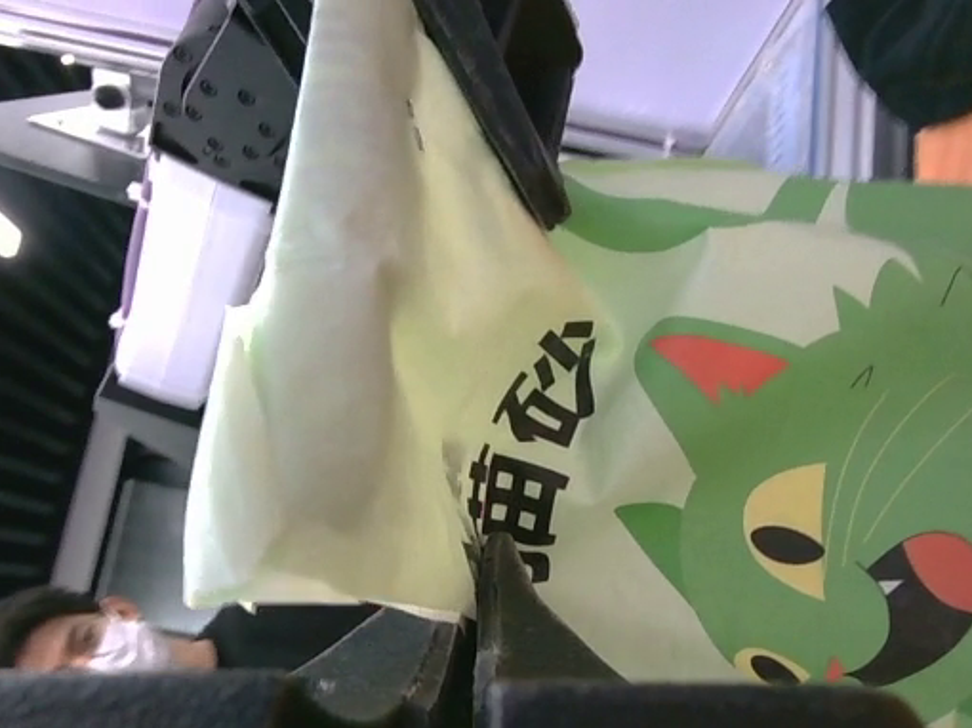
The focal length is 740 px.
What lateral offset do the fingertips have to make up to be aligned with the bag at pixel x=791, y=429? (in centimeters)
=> right: 6.5
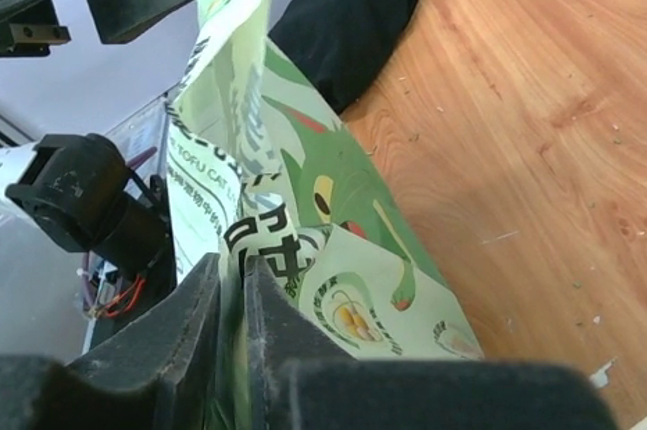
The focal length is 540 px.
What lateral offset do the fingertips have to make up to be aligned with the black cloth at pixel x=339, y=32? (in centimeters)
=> right: 7.8
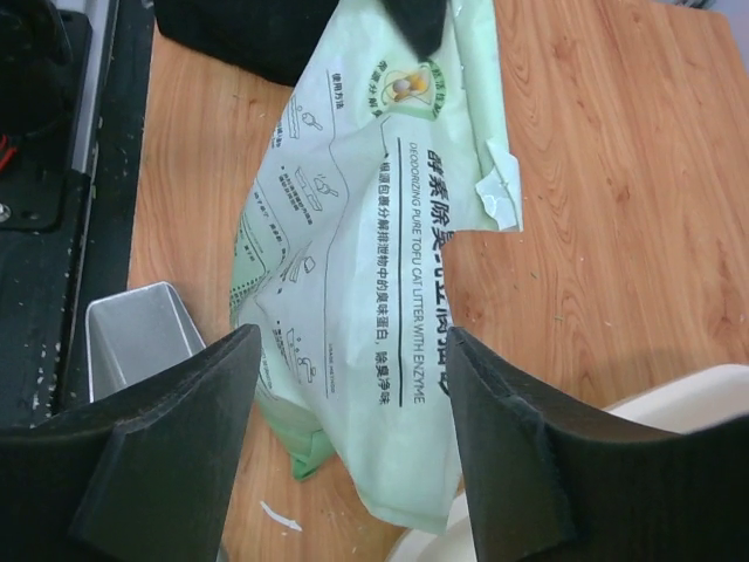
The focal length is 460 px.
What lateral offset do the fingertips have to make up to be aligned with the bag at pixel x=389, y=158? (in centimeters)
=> right: 1.5
